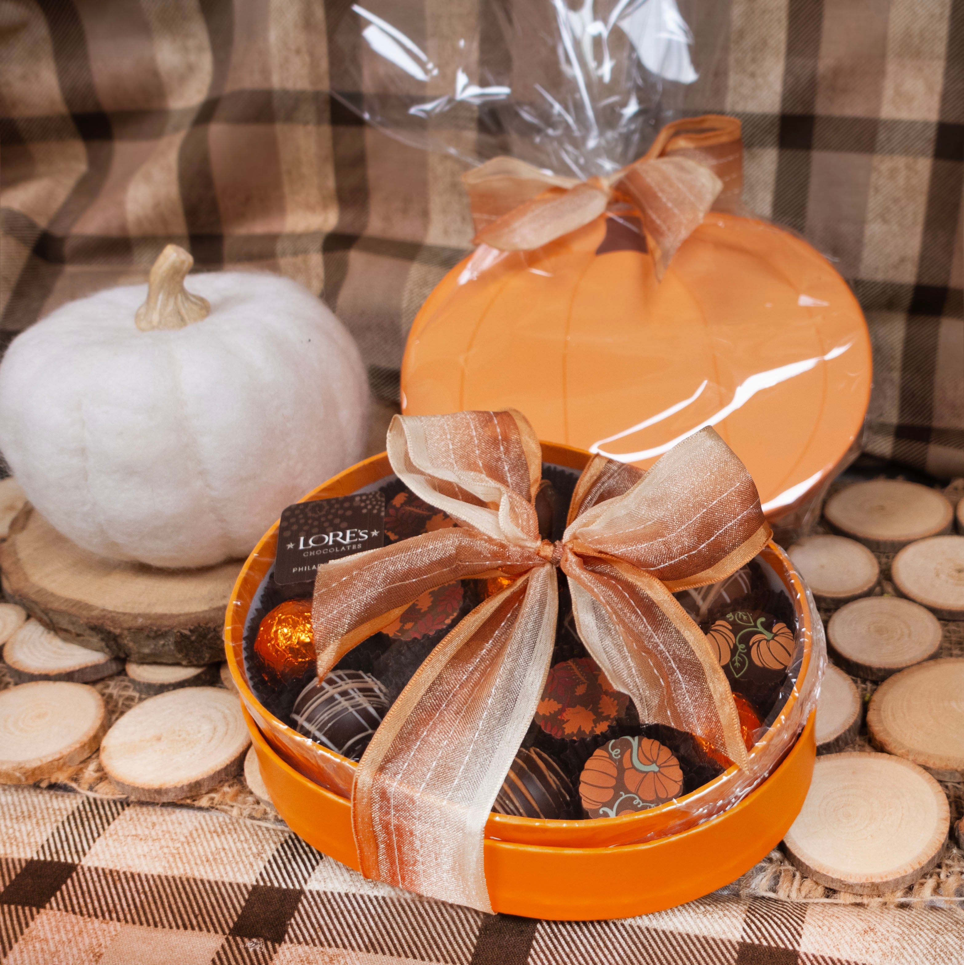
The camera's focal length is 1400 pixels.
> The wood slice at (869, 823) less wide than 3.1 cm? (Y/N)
N.
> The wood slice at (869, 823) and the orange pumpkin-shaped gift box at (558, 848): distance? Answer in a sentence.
They're about 11.8 cm apart.
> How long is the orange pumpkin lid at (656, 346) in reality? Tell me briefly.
Looks like 17.7 cm.
